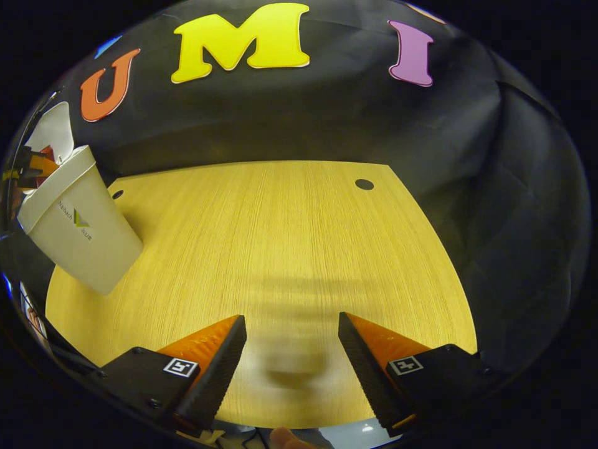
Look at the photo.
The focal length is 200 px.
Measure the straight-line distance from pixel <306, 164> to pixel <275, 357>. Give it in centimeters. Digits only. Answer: 57.2
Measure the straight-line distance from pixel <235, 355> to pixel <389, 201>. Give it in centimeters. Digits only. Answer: 49.8
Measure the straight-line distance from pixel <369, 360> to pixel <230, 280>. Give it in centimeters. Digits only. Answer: 27.9
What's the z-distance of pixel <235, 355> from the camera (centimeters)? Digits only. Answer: 10.1
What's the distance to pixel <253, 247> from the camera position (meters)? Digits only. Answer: 0.362
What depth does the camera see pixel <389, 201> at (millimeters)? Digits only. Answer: 479
